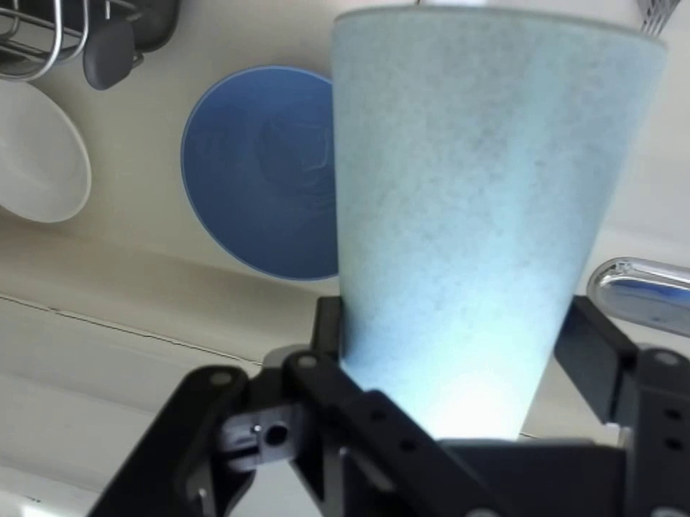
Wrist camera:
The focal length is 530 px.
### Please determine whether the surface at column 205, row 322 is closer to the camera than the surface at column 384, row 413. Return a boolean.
false

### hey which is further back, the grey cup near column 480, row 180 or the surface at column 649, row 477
grey cup near column 480, row 180

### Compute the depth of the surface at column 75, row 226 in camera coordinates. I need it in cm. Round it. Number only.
55

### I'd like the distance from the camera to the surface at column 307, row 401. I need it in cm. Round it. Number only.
11

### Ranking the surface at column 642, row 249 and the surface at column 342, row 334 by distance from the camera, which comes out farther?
surface at column 642, row 249

